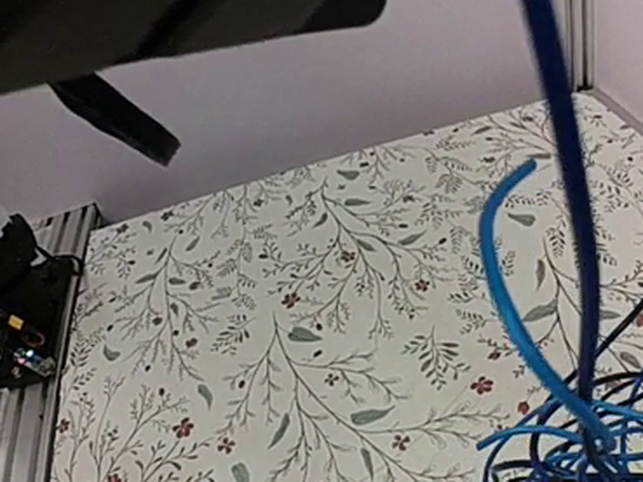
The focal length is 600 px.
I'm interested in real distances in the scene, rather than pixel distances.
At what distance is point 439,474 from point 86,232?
56.7 cm

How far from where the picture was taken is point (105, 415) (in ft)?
1.668

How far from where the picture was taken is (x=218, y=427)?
476 mm

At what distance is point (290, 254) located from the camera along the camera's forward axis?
2.054 ft

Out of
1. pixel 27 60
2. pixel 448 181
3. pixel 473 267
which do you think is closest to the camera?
pixel 27 60

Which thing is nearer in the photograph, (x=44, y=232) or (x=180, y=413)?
(x=180, y=413)

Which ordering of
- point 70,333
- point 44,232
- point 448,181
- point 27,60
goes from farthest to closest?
point 44,232, point 448,181, point 70,333, point 27,60

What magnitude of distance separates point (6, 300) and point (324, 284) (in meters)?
0.340

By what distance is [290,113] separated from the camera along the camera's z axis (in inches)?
30.71

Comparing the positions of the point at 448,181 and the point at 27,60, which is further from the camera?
the point at 448,181

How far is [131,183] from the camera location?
0.808 metres

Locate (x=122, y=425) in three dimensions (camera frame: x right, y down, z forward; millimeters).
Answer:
(-178, 165, 496)

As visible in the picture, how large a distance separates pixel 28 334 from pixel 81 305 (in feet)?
0.275

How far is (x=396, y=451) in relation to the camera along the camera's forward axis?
1.382 ft

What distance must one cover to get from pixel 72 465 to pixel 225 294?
0.755 ft

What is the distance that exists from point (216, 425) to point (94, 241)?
365 millimetres

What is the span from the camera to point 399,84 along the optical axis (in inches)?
30.59

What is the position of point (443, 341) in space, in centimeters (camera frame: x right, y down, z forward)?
(10.3, 8.6, 49.2)

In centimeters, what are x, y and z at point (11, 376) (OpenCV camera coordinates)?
(-32.5, 14.3, 55.5)

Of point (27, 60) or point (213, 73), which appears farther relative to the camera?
point (213, 73)

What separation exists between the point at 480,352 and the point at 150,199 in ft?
1.762

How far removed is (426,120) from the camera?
813 mm

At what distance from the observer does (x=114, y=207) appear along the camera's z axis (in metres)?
0.827
